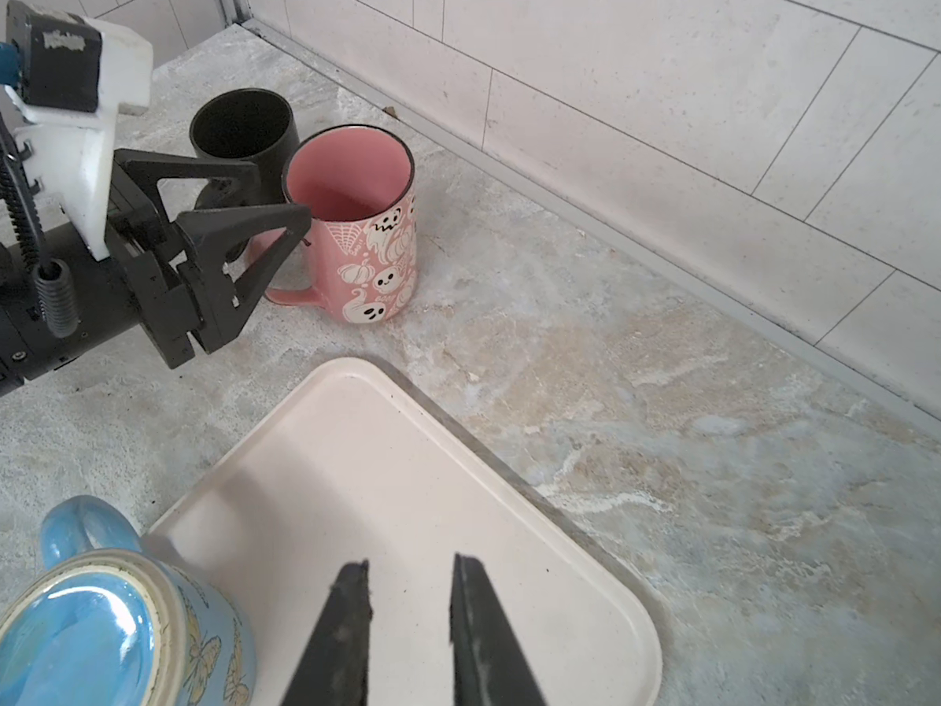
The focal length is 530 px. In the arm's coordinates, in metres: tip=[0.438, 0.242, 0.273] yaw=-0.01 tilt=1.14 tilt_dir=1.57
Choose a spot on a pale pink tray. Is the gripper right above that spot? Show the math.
Pale pink tray: pixel (350, 480)
Spot straight below the gripper: (414, 696)
Gap right in the picture ≈ -0.041 m
Gap up in the picture ≈ 0.110 m
Picture right, in the arm's axes = (cos(yaw), sin(yaw)) = (cos(-0.01), sin(-0.01)) = (1.000, -0.010)
Picture up, in the arm's axes = (-sin(yaw), cos(yaw)) = (0.010, 1.000)
Move = gap right · picture right + gap up · picture up = -0.041 · (1.000, -0.010) + 0.110 · (0.010, 1.000) = (-0.040, 0.110) m
New position = tip + move = (0.438, 0.242) + (-0.040, 0.110) = (0.398, 0.352) m
Distance to move = √((-0.040)² + 0.110²) = 0.117 m
Lined up (within 0.02 m)? 0.117 ≥ 0.02, so no
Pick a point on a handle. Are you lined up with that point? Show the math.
Handle: pixel (83, 523)
Spot straight below the gripper: (414, 696)
Gap right in the picture ≈ -0.158 m
Gap up in the picture ≈ 0.059 m
Picture right, in the arm's axes = (cos(yaw), sin(yaw)) = (cos(-0.01), sin(-0.01)) = (1.000, -0.010)
Picture up, in the arm's axes = (-sin(yaw), cos(yaw)) = (0.010, 1.000)
Move = gap right · picture right + gap up · picture up = -0.158 · (1.000, -0.010) + 0.059 · (0.010, 1.000) = (-0.157, 0.061) m
New position = tip + move = (0.438, 0.242) + (-0.157, 0.061) = (0.281, 0.303) m
Distance to move = √((-0.157)² + 0.061²) = 0.168 m
Lined up (within 0.02 m)? 0.168 ≥ 0.02, so no
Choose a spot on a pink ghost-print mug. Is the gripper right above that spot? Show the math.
Pink ghost-print mug: pixel (350, 171)
Spot straight below the gripper: (414, 696)
Gap right in the picture ≈ -0.043 m
Gap up in the picture ≈ 0.286 m
Picture right, in the arm's axes = (cos(yaw), sin(yaw)) = (cos(-0.01), sin(-0.01)) = (1.000, -0.010)
Picture up, in the arm's axes = (-sin(yaw), cos(yaw)) = (0.010, 1.000)
Move = gap right · picture right + gap up · picture up = -0.043 · (1.000, -0.010) + 0.286 · (0.010, 1.000) = (-0.040, 0.286) m
New position = tip + move = (0.438, 0.242) + (-0.040, 0.286) = (0.398, 0.528) m
Distance to move = √((-0.040)² + 0.286²) = 0.289 m
Lined up (within 0.02 m)? 0.289 ≥ 0.02, so no
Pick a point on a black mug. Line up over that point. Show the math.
Black mug: pixel (245, 123)
Spot straight below the gripper: (414, 696)
Gap right in the picture ≈ -0.139 m
Gap up in the picture ≈ 0.367 m
Picture right, in the arm's axes = (cos(yaw), sin(yaw)) = (cos(-0.01), sin(-0.01)) = (1.000, -0.010)
Picture up, in the arm's axes = (-sin(yaw), cos(yaw)) = (0.010, 1.000)
Move = gap right · picture right + gap up · picture up = -0.139 · (1.000, -0.010) + 0.367 · (0.010, 1.000) = (-0.135, 0.368) m
New position = tip + move = (0.438, 0.242) + (-0.135, 0.368) = (0.303, 0.610) m
Distance to move = √((-0.135)² + 0.368²) = 0.392 m
Lined up before moving (within 0.02 m)? 0.392 ≥ 0.02, so no
